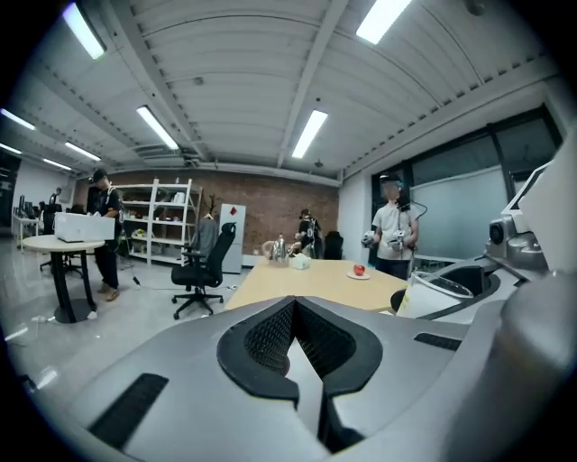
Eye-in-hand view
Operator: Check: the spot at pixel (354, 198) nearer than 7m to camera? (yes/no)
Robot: yes
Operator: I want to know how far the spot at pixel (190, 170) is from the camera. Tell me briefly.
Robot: 3.0m or so.
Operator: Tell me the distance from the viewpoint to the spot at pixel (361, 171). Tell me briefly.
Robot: It's 2.9m away.
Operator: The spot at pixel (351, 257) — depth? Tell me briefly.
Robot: 3.2m, roughly.
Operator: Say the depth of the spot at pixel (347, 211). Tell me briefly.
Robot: The depth is 3.5m.
